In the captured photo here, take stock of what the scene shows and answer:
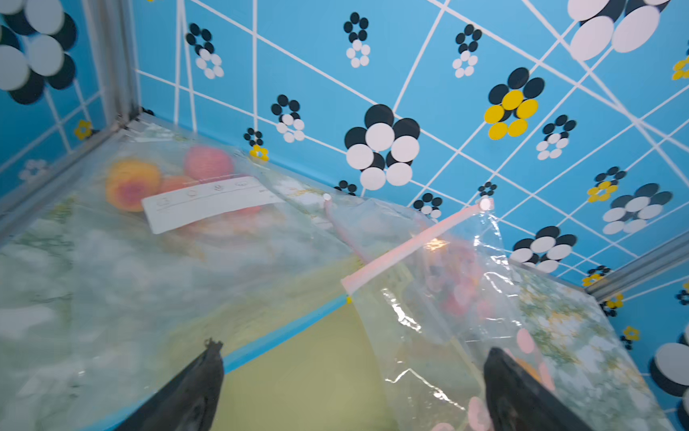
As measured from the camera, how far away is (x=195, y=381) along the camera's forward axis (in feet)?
0.271

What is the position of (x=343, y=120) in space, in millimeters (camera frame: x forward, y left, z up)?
(498, 0, 165)

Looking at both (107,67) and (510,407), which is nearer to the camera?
(510,407)

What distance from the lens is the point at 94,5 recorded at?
1.201ft

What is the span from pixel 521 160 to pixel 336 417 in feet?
1.727

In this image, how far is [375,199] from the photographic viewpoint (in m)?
0.600

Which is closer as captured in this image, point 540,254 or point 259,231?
point 259,231

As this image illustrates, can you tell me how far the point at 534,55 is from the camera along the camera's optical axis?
1.338ft

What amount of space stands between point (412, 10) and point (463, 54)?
0.103 meters

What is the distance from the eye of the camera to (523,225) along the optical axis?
0.641 metres

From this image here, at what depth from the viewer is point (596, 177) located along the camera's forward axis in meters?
0.540

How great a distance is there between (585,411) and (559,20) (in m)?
0.603

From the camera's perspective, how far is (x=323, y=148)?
21.24 inches

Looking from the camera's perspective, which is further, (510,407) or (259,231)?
(259,231)

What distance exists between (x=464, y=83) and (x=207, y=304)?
49.2 centimetres

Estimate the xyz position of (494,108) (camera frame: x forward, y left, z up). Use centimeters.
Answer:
(46.6, -26.4, 17.5)

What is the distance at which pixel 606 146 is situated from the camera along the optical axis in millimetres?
498

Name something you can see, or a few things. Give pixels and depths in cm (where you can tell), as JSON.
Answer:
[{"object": "blue zipper strip", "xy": [284, 337]}, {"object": "white label", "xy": [209, 207], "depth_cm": 30.9}]
